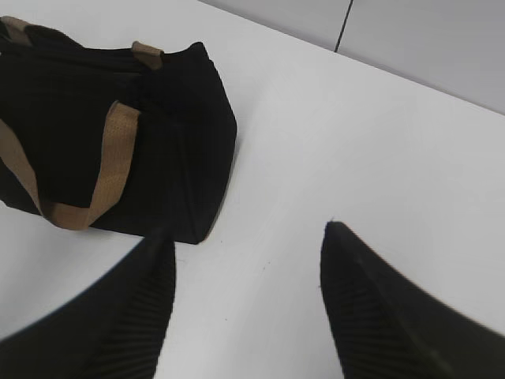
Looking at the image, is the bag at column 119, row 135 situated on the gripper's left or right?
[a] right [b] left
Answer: b
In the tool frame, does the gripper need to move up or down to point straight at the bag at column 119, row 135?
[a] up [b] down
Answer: b
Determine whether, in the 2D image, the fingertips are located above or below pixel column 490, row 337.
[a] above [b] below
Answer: a
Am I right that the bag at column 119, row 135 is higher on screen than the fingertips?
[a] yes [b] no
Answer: a
